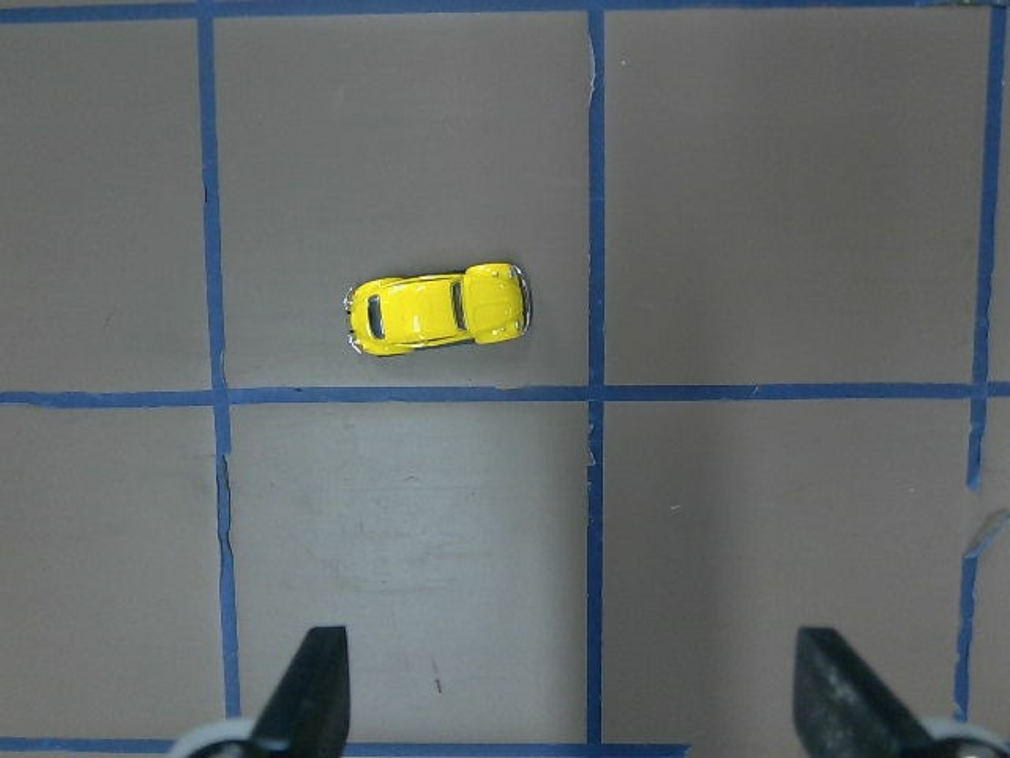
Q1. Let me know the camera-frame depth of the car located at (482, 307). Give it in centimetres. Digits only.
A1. 43

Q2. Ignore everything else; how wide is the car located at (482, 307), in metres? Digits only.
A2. 0.04

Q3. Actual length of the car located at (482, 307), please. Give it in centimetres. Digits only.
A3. 11

